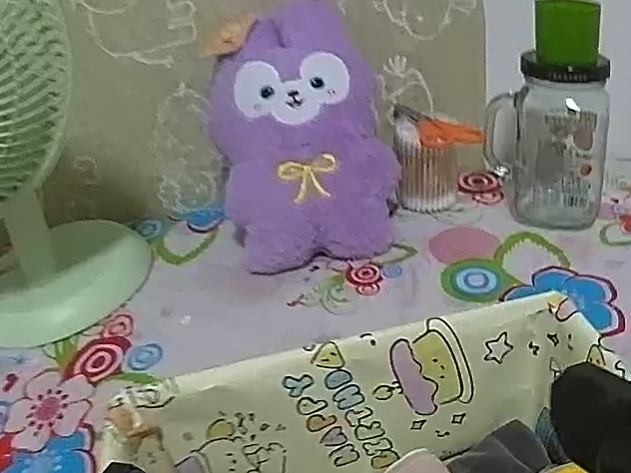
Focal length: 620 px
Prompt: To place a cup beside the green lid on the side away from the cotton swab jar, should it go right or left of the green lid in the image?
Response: right

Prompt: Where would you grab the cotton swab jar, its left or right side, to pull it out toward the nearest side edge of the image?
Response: right

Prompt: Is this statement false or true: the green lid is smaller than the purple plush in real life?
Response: true

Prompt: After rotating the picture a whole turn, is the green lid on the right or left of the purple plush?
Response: right

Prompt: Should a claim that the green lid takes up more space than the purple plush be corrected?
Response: yes

